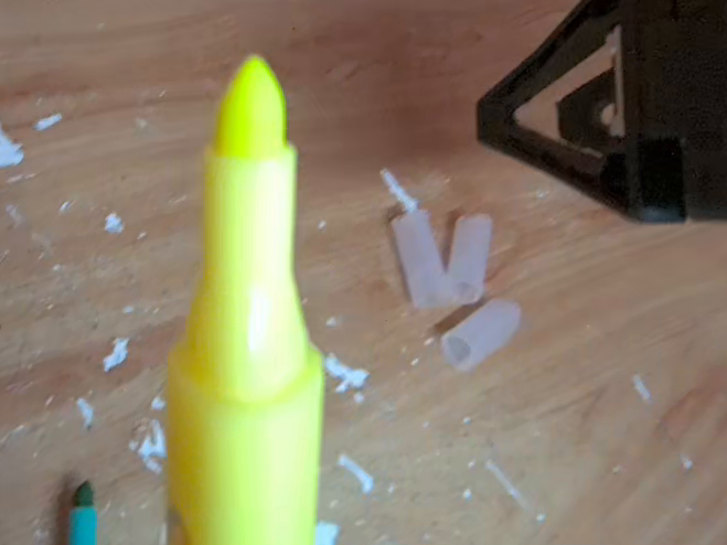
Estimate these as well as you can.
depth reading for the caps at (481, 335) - 325mm
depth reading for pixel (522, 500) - 310mm
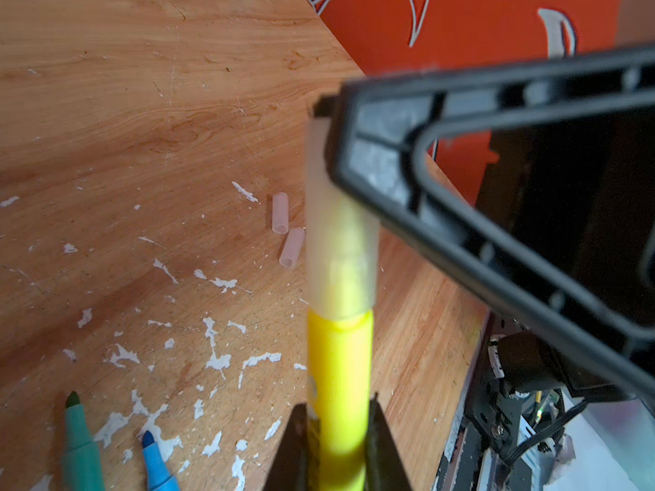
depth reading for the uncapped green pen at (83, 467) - 153mm
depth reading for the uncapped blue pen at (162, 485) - 167mm
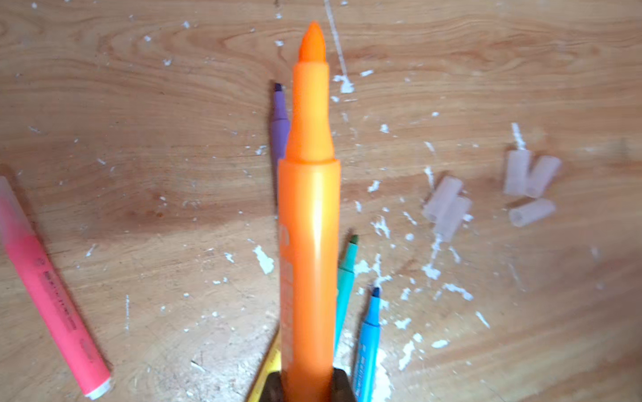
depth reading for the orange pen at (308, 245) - 75mm
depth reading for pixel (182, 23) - 202mm
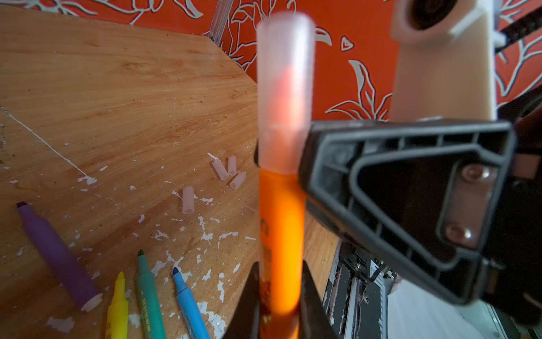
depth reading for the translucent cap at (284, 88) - 53mm
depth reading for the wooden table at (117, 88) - 344mm
